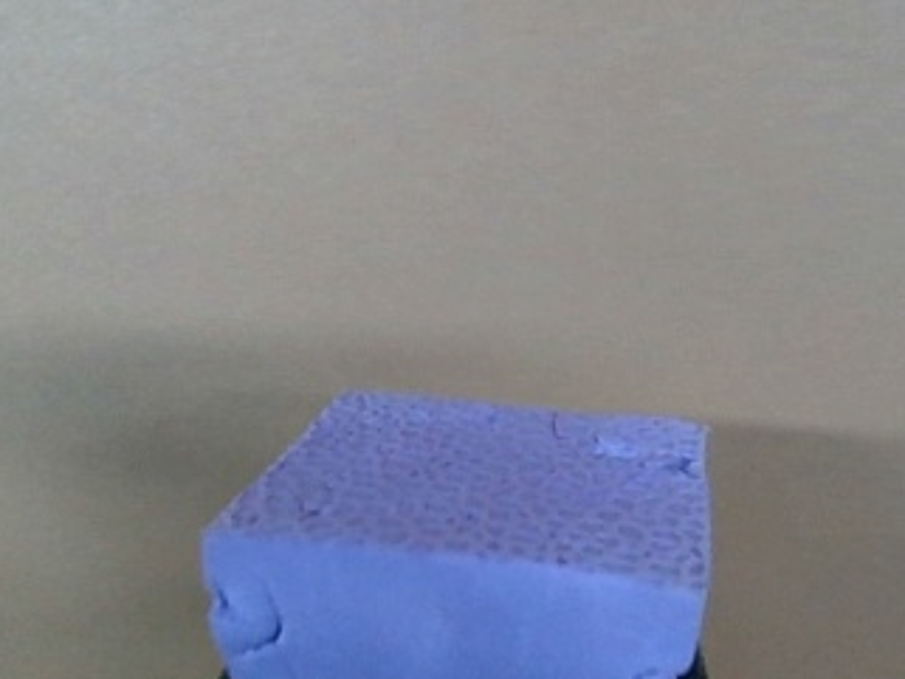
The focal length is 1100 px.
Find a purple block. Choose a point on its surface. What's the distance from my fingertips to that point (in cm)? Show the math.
Where the fingertips would meet: at (470, 671), depth ≈ 16.4 cm
Purple block: at (458, 587), depth ≈ 12.4 cm
Forward = object depth - fingertip depth = 12.4 - 16.4 = -4.0 cm
Right of the fingertips ≈ 0.1 cm
Down from the fingertips ≈ -2.4 cm
Total distance = √(forward² + right² + down²) = √((-4.0)² + 0.1² + (-2.4)²) = 4.7 cm
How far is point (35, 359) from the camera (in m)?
0.28
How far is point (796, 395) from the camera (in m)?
0.25
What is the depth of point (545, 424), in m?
0.17
